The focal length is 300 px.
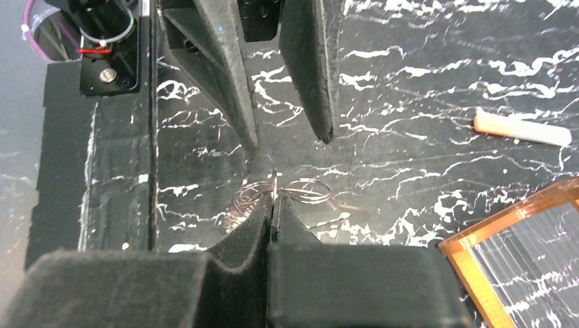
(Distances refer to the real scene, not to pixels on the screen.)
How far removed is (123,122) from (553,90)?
1.872 ft

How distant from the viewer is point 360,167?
349mm

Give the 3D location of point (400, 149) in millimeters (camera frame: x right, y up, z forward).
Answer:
(135, 21, 360)

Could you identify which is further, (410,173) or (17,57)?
(17,57)

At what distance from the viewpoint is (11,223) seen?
0.305 m

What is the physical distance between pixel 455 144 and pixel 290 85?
0.722 feet

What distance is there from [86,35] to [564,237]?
618 millimetres

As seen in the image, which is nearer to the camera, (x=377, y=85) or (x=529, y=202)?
(x=529, y=202)

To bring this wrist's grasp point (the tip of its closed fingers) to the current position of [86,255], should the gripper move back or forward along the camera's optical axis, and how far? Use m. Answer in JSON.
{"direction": "back", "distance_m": 0.116}

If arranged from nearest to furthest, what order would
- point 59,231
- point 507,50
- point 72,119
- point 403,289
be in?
point 403,289 → point 59,231 → point 72,119 → point 507,50

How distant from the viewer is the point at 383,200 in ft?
1.105

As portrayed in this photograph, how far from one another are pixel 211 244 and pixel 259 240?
0.242 metres

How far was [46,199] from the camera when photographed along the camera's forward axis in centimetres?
31.5

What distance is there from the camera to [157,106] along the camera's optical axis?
0.362m

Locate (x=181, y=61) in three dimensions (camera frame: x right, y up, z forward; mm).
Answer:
(-55, 53, 148)

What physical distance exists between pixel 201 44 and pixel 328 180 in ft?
0.786

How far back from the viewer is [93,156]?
13.25 inches

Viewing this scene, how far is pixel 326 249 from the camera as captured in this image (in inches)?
1.30

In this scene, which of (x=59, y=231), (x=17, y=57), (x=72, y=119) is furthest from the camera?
(x=17, y=57)

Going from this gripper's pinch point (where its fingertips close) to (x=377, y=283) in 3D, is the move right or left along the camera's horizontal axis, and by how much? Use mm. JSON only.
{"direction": "right", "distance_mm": 17}

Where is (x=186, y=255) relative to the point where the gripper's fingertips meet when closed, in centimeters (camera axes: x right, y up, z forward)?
(-0.4, 0.8, -11.6)

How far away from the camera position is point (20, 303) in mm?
29

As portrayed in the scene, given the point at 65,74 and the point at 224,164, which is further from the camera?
the point at 65,74

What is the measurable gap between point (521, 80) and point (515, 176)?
15.1 centimetres

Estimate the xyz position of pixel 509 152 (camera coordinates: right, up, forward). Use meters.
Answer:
(0.276, 0.019, 0.368)

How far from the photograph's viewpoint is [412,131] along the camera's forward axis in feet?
1.216

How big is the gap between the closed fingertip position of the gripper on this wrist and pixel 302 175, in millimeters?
194
